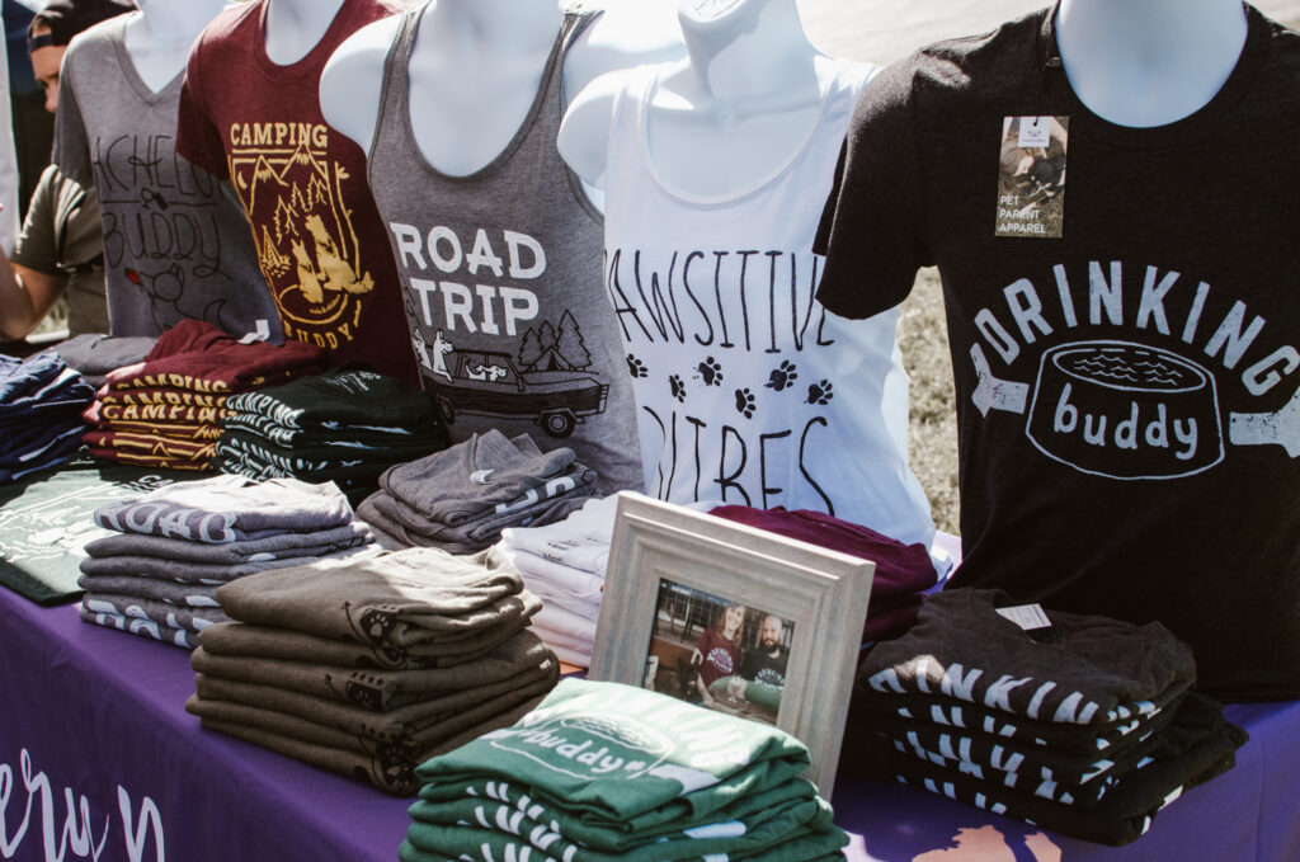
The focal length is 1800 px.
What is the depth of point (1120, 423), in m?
1.53
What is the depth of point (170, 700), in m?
1.72
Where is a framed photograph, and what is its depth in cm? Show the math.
Position in the image: (734, 622)
Opposite edges: (611, 554), (851, 684)
Apparent size = √((851 - 611)² + (684 - 554)²) = 273 px
Physical size ≈ 22.7 cm
Distance = focal length · physical size / apparent size = 1800 · 22.7 / 273 = 149.7 cm
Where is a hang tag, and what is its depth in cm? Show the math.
Position in the image: (1032, 177)
Opposite edges: (1027, 236), (1036, 117)
Apparent size = √((1036 - 1027)² + (236 - 117)²) = 119 px
Physical size ≈ 10.2 cm
Distance = focal length · physical size / apparent size = 1800 · 10.2 / 119 = 154.3 cm
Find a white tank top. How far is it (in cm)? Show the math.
Position in the image: (753, 335)
Opposite edges: (636, 74), (847, 519)
Apparent size = √((847 - 636)² + (519 - 74)²) = 492 px
Physical size ≈ 48.8 cm
Distance = focal length · physical size / apparent size = 1800 · 48.8 / 492 = 178.5 cm
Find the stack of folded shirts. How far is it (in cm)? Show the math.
Position in the image: (1045, 714)
Opposite edges: (858, 676), (1233, 753)
Apparent size = √((1233 - 858)² + (753 - 676)²) = 383 px
Physical size ≈ 30.2 cm
Distance = focal length · physical size / apparent size = 1800 · 30.2 / 383 = 141.9 cm
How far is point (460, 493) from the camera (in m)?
1.88
